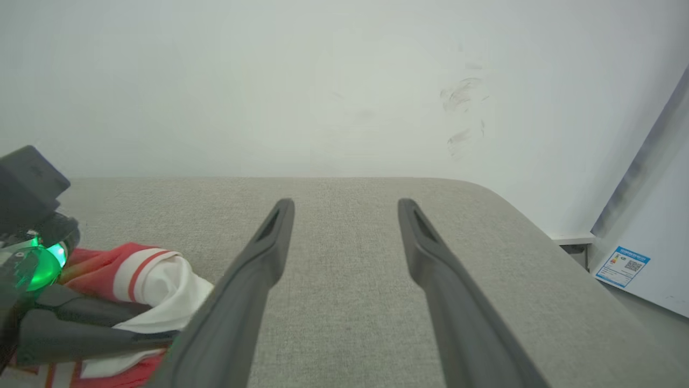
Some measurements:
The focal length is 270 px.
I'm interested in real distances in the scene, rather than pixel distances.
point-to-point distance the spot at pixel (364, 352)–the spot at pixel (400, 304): 2.1 inches
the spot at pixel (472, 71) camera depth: 20.4 inches
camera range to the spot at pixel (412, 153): 23.5 inches
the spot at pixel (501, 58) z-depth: 20.1 inches
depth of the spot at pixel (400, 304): 8.7 inches
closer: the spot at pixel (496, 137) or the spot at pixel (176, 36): the spot at pixel (176, 36)
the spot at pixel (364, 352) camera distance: 7.3 inches
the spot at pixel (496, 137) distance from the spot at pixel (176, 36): 26.4 inches
